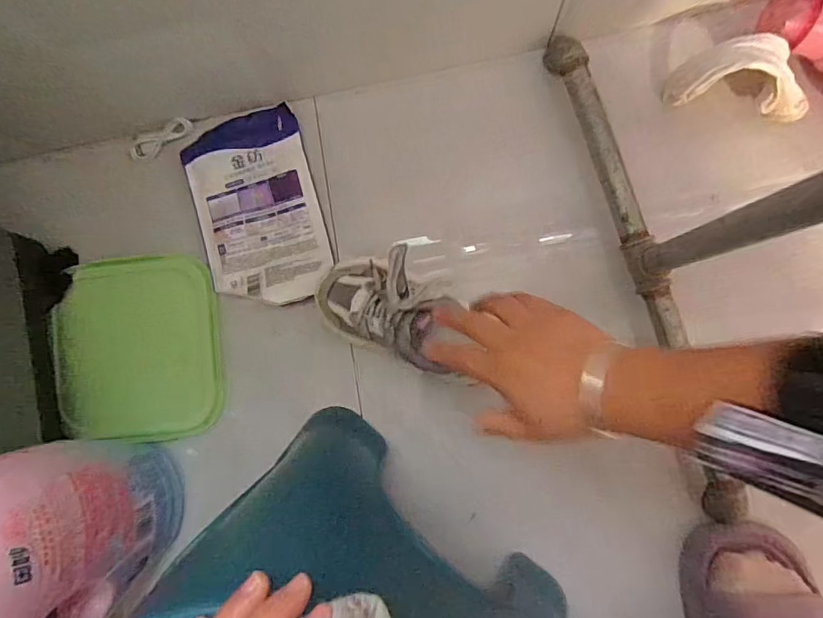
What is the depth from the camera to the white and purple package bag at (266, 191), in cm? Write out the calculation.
Edges: (233, 117), (283, 305)
Physical span parallel to the image plane ≈ 21.6 cm
Span in pixels = sqrt((283 - 233)^2 + (305 - 117)^2) = 195 px
Focal length ≈ 490 px
Distance = focal length * physical span / span in pixels = 490 * 21.6 / 195 = 54.3 cm
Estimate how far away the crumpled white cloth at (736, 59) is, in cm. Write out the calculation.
Edges: (663, 84), (809, 106)
Physical span parallel to the image plane ≈ 14.0 cm
Span in pixels = sqrt((809 - 663)^2 + (106 - 84)^2) = 148 px
Distance = focal length * physical span / span in pixels = 490 * 14.0 / 148 = 46.4 cm
